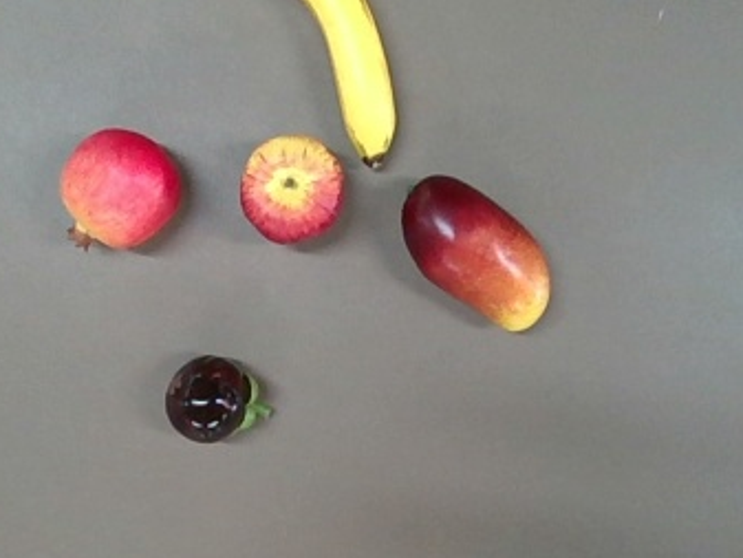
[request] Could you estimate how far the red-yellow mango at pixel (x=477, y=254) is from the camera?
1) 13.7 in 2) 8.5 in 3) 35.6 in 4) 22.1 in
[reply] 4) 22.1 in
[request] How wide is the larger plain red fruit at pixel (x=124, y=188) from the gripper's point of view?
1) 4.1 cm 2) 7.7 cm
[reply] 2) 7.7 cm
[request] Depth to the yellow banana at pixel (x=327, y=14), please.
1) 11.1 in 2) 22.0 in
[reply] 2) 22.0 in
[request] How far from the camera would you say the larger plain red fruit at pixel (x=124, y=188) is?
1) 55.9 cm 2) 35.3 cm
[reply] 1) 55.9 cm
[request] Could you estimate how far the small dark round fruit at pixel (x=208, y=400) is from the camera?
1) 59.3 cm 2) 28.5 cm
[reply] 1) 59.3 cm
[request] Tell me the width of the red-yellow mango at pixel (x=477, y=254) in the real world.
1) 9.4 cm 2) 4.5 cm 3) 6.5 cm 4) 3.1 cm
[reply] 3) 6.5 cm
